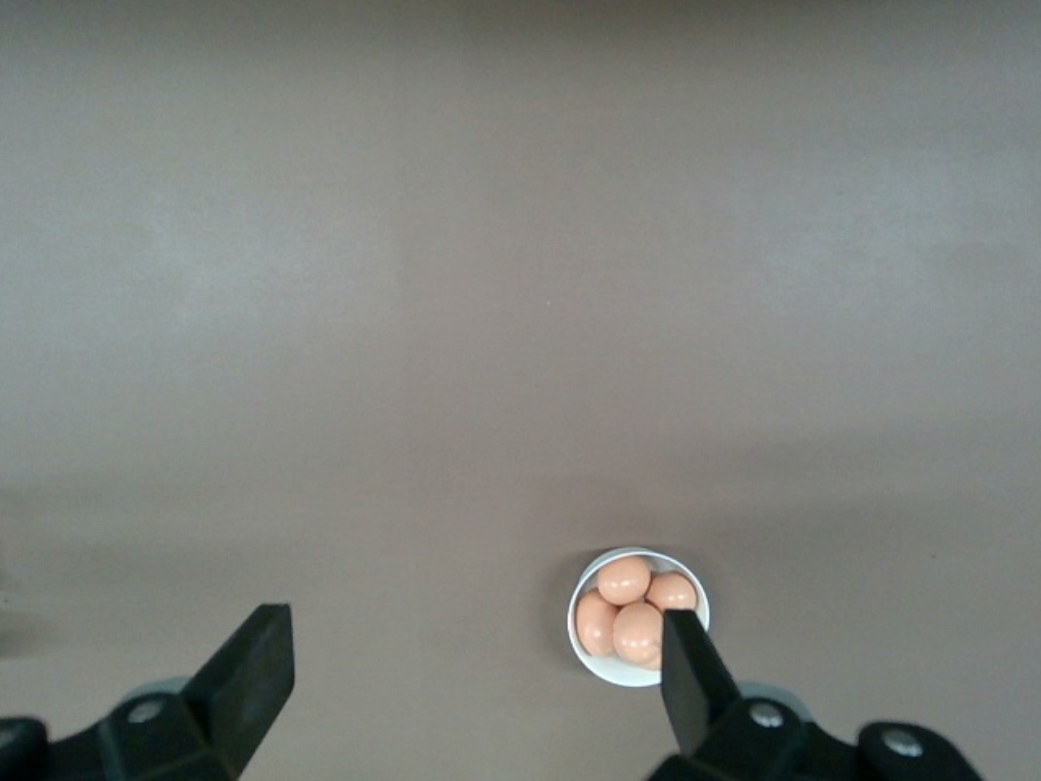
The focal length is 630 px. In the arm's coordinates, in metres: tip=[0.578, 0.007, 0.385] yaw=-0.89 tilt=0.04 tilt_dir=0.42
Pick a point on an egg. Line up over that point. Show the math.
Egg: at (623, 581)
Going straight down, the gripper lands at: (503, 427)
Offset right in the picture ≈ 0.097 m
Offset up in the picture ≈ -0.122 m
Picture right, in the arm's axes = (cos(yaw), sin(yaw)) = (cos(-0.89), sin(-0.89)) = (0.629, -0.777)
Picture up, in the arm's axes = (-sin(yaw), cos(yaw)) = (0.777, 0.629)
Move = offset right × picture right + offset up × picture up = 0.097 × (0.629, -0.777) + (-0.122) × (0.777, 0.629) = (-0.034, -0.152) m
Target = tip + move = (0.578, 0.007) + (-0.034, -0.152) = (0.544, -0.145) m
Distance to move = √((-0.034)² + (-0.152)²) = 0.156 m
Lined up before the move (within 0.02 m)? 0.156 ≥ 0.02, so no
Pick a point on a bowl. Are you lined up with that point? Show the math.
Bowl: at (609, 667)
Going straight down, the gripper lands at: (503, 427)
Offset right in the picture ≈ 0.085 m
Offset up in the picture ≈ -0.198 m
Picture right, in the arm's axes = (cos(yaw), sin(yaw)) = (cos(-0.89), sin(-0.89)) = (0.629, -0.777)
Picture up, in the arm's axes = (-sin(yaw), cos(yaw)) = (0.777, 0.629)
Move = offset right × picture right + offset up × picture up = 0.085 × (0.629, -0.777) + (-0.198) × (0.777, 0.629) = (-0.100, -0.191) m
Target = tip + move = (0.578, 0.007) + (-0.100, -0.191) = (0.478, -0.184) m
Distance to move = √((-0.100)² + (-0.191)²) = 0.216 m
Lined up (within 0.02 m)? 0.216 ≥ 0.02, so no
